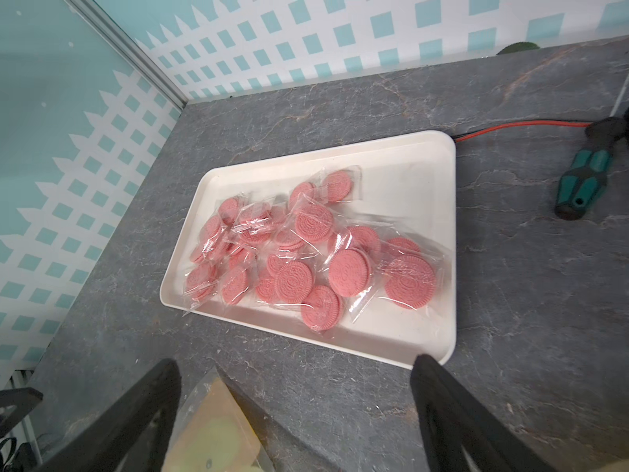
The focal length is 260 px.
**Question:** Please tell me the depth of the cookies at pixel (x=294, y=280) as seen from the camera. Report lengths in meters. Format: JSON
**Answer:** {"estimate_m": 0.297}

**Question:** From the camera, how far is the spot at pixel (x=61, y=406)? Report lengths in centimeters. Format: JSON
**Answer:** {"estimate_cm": 42.4}

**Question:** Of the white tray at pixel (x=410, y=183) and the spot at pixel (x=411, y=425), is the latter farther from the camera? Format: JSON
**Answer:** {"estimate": false}

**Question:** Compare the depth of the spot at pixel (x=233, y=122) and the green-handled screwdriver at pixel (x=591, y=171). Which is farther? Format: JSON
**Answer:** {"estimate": "spot at pixel (x=233, y=122)"}

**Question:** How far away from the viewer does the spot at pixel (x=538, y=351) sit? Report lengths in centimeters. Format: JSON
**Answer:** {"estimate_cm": 21.8}

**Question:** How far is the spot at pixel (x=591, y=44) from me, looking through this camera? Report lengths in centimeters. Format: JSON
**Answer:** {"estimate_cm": 29.2}

